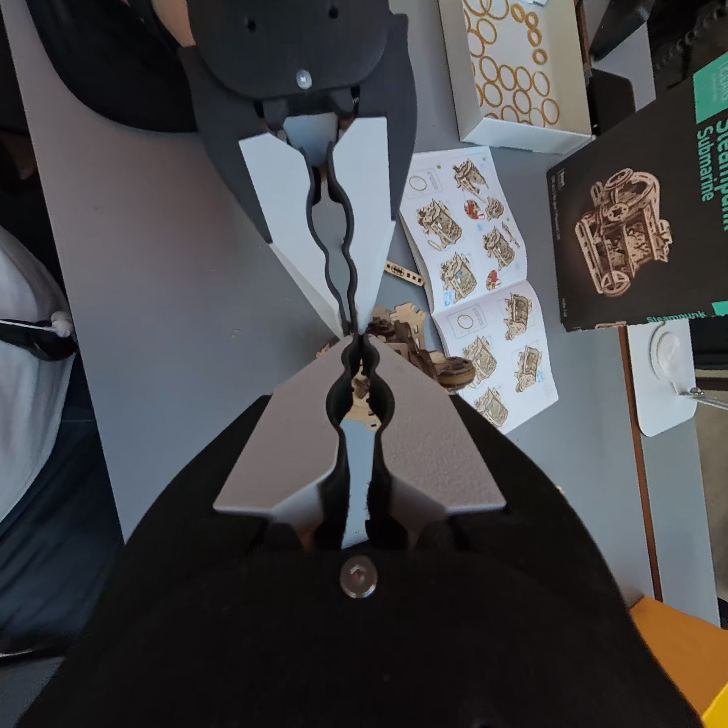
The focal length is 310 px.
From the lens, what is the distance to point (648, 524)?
0.445 m

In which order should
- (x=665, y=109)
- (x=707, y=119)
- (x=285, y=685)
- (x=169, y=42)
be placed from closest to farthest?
(x=285, y=685) < (x=169, y=42) < (x=707, y=119) < (x=665, y=109)

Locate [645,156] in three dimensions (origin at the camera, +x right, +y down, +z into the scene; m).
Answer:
(0.261, -0.192, 0.283)

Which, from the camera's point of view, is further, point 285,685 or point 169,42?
point 169,42

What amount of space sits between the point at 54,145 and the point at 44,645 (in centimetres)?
44.3

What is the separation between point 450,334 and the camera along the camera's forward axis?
30.1 centimetres

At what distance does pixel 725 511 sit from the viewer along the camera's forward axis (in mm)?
2147

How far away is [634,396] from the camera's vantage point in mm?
439

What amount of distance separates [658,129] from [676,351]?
33.3 centimetres

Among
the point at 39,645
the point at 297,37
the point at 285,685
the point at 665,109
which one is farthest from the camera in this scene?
the point at 39,645

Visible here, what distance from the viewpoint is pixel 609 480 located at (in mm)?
410

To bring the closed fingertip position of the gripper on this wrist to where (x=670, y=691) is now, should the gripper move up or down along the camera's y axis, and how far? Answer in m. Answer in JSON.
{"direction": "down", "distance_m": 0.058}

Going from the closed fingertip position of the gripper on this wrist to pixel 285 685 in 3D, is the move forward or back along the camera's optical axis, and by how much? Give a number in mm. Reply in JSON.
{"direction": "back", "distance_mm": 113}

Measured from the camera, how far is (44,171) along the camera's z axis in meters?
0.190

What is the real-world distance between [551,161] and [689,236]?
18.7 centimetres

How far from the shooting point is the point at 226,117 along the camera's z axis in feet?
0.401

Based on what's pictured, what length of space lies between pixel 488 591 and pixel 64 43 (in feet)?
1.080

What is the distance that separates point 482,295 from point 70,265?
340 mm

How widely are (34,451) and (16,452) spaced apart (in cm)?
1.9

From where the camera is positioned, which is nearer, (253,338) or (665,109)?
(253,338)

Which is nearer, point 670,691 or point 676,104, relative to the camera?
point 670,691

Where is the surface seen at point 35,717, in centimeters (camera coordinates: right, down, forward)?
(-4.3, 4.7, 4.0)

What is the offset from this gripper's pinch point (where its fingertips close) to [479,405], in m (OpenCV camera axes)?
(0.123, 0.057, 0.169)

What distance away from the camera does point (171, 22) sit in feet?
0.519

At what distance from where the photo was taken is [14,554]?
273mm

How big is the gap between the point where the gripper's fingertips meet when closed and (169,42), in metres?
0.229

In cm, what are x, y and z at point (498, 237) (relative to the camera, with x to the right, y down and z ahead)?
(14.2, -13.4, 32.4)
